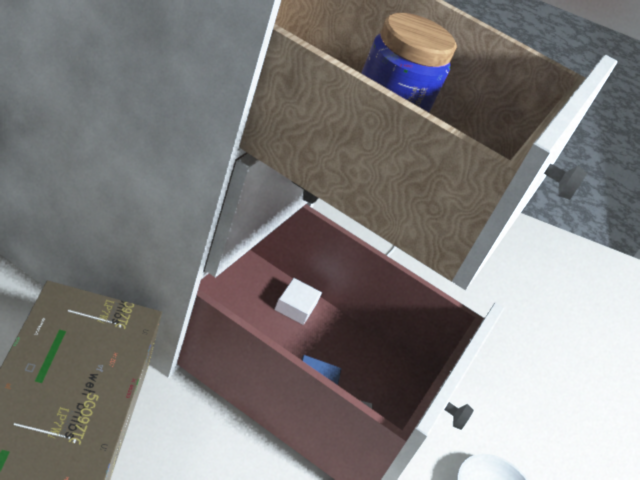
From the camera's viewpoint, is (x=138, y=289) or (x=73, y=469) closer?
(x=73, y=469)

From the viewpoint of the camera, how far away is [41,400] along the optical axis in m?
0.615

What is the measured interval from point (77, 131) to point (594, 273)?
0.807 meters

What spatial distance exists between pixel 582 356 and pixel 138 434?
0.591 m

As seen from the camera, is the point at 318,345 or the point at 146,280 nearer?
the point at 146,280

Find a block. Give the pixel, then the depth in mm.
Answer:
(298, 301), 866 mm

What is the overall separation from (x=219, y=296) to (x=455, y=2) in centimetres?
396.8

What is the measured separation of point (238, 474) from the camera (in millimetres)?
717

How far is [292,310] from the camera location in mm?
862

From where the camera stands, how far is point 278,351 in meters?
0.692

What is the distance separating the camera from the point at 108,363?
26.01 inches

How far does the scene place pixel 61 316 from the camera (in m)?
0.682

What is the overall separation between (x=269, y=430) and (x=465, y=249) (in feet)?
1.050

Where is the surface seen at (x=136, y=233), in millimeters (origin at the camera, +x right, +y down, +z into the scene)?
(-169, -6, 693)

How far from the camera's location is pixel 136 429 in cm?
71.9

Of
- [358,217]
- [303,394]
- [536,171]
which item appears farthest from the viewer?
[303,394]

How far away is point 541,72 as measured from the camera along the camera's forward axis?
656 millimetres

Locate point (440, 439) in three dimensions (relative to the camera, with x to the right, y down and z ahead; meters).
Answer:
(0.131, 0.217, 0.822)
